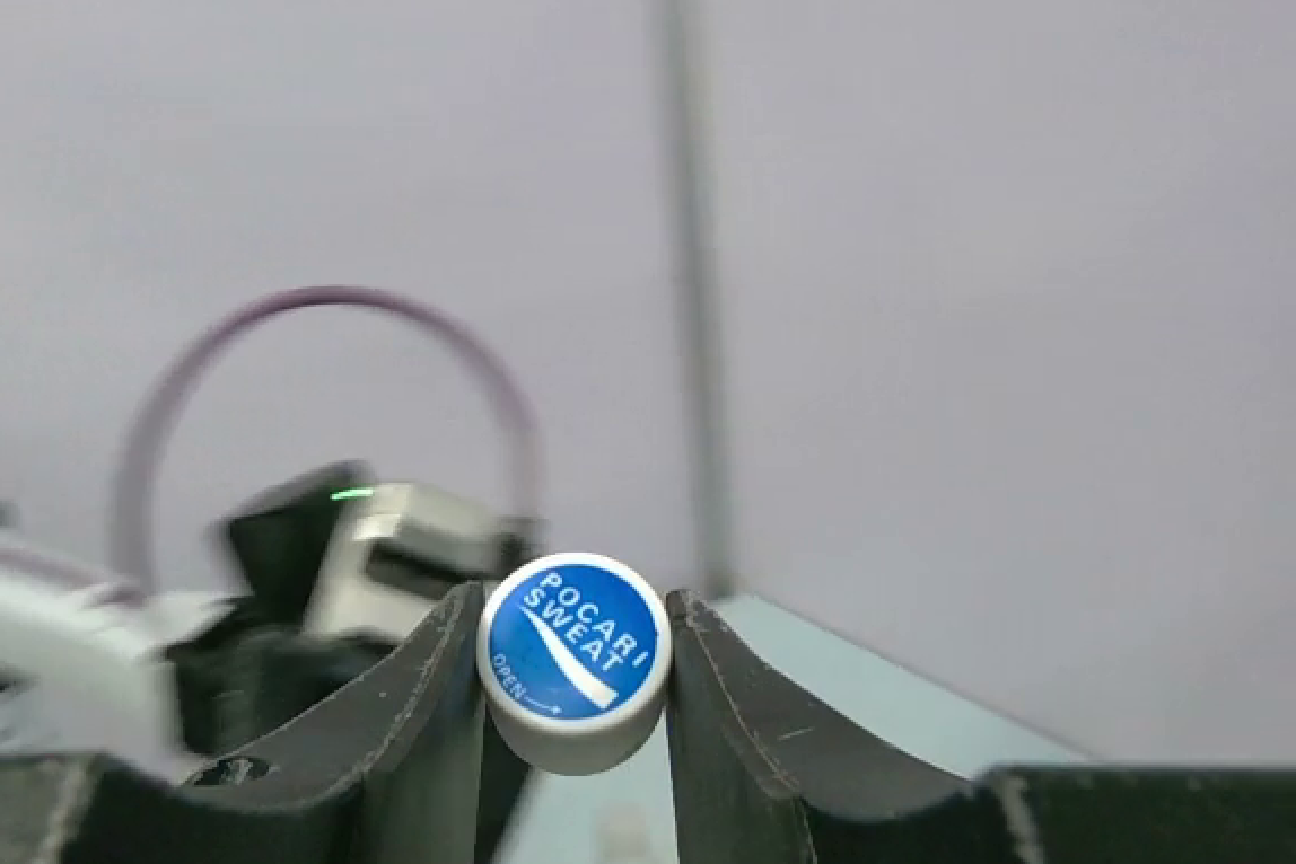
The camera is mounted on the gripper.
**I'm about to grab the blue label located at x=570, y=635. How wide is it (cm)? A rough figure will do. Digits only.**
2

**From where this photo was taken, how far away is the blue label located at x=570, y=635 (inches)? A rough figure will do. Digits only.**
5

